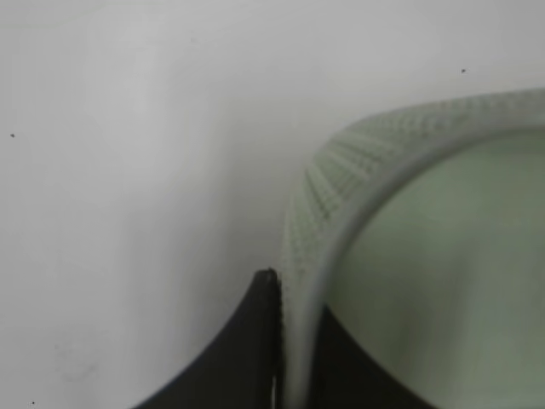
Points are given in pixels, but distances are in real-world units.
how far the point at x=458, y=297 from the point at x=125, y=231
16.3 centimeters
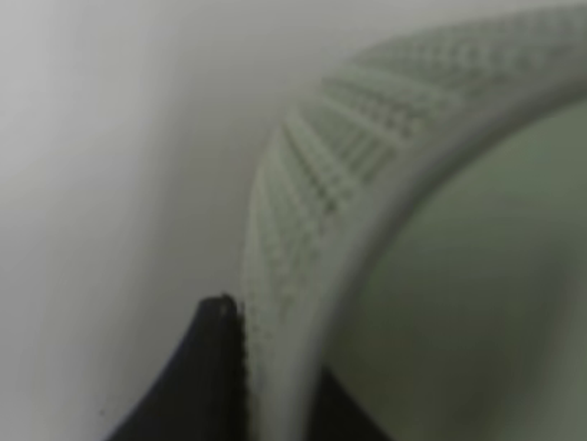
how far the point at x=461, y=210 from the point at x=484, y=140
1.7 centimeters
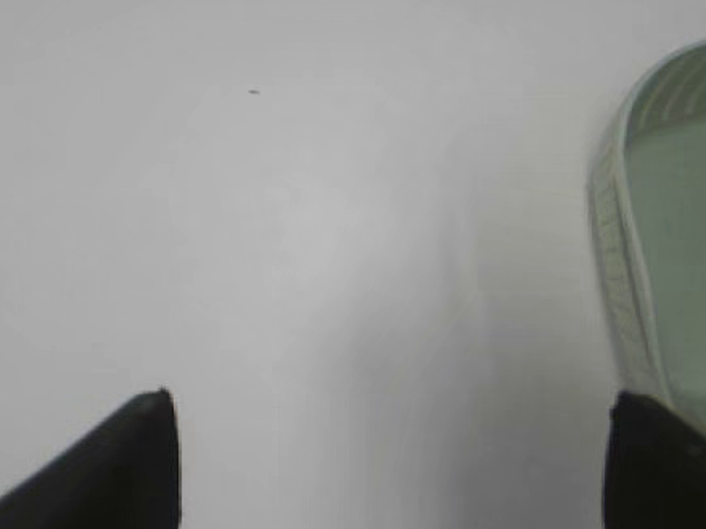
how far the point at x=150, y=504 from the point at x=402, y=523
24.4 centimeters
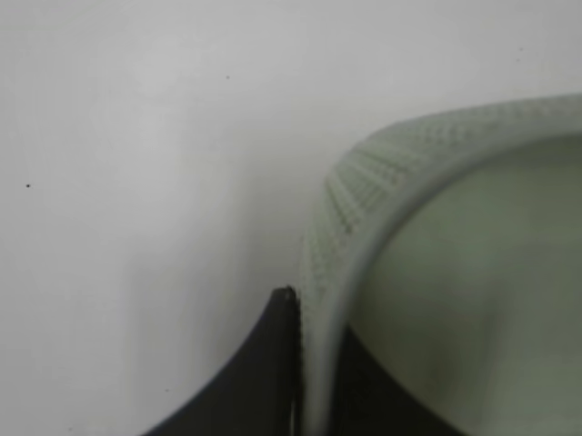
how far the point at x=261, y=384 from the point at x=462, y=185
11.0 centimeters
